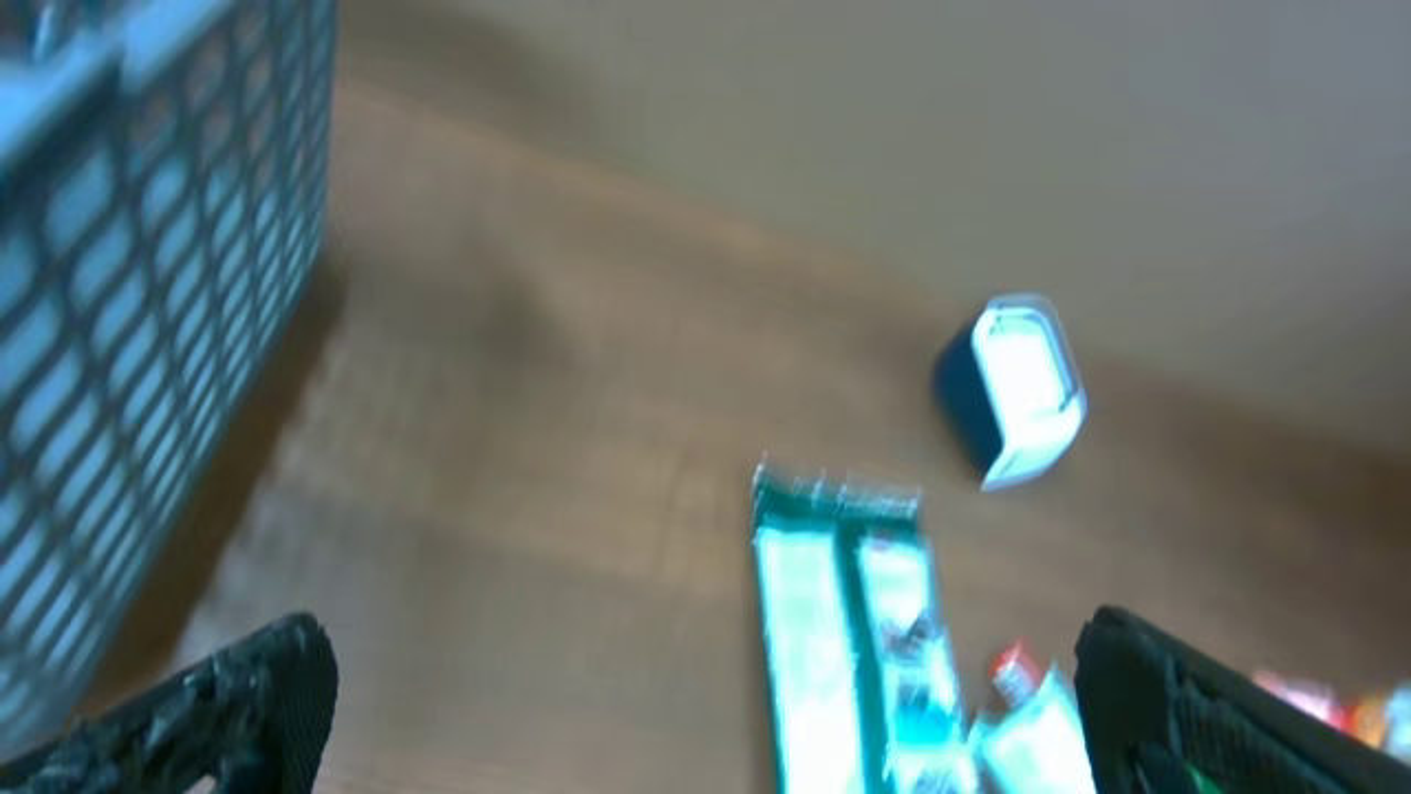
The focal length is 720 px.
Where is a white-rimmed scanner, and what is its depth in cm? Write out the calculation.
Position in the image: (1010, 395)
Endpoints: (952, 418), (1071, 360)
Span in the image = √((1071 − 952)² + (418 − 360)²) = 132 px
Actual span ≈ 10.9 cm
Depth = focal length × actual span ÷ span in the image = 720 × 10.9 ÷ 132 = 59.5 cm
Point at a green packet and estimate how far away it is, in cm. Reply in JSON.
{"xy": [860, 660], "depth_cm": 43.2}
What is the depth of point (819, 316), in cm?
63.9
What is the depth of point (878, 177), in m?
0.640
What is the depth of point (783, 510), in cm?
49.4
